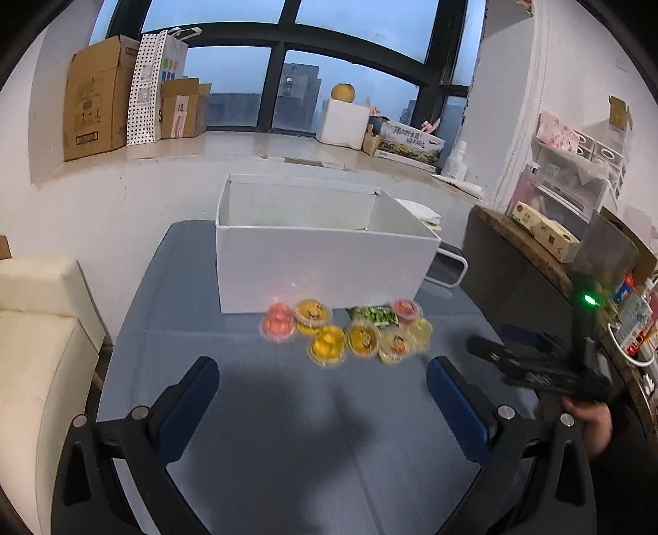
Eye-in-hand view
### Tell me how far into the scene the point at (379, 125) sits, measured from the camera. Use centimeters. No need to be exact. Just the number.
76

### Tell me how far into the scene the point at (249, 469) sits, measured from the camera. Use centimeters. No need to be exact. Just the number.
16

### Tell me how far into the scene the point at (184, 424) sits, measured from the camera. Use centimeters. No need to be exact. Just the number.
7

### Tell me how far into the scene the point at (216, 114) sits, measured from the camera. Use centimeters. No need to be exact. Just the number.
80

